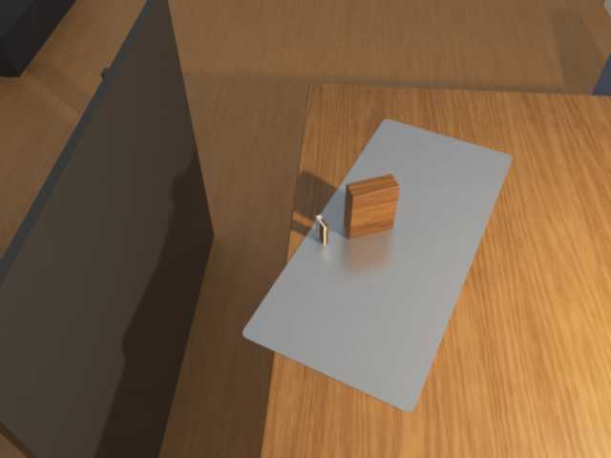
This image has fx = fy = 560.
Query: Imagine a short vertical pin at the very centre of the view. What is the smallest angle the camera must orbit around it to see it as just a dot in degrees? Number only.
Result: 41
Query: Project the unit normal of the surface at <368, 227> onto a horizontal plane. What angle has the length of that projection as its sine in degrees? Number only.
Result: 90
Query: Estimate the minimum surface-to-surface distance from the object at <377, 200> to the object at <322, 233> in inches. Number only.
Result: 1.8
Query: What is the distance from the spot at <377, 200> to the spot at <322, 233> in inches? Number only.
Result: 5.0
